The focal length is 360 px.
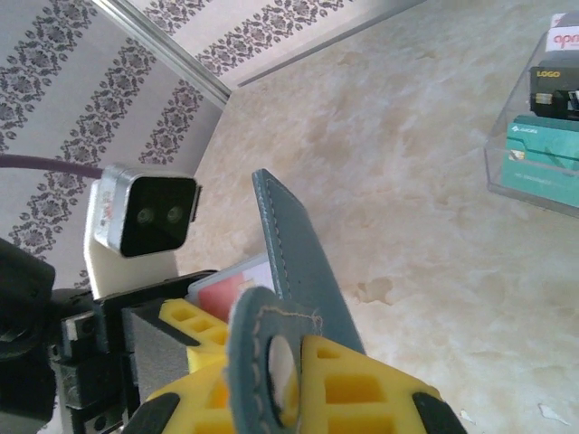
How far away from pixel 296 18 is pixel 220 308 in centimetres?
61.5

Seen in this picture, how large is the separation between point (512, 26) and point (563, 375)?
352mm

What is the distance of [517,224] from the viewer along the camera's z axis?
0.950 ft

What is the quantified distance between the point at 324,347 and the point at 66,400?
13.8cm

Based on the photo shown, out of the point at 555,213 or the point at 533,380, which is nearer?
the point at 533,380

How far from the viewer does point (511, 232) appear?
0.952ft

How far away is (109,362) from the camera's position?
161 millimetres

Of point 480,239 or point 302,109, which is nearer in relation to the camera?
point 480,239

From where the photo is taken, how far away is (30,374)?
0.218 metres

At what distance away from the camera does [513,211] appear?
297mm

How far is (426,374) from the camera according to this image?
0.941 ft

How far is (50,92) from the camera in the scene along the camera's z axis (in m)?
0.654

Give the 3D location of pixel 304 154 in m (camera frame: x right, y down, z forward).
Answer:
(0.022, -0.100, 0.536)

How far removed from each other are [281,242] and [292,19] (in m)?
0.654

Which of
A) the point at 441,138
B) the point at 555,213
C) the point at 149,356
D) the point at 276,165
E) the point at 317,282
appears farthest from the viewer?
the point at 276,165

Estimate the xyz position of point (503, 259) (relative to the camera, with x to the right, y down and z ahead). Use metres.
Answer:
(0.173, 0.032, 0.285)

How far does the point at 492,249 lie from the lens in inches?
11.61
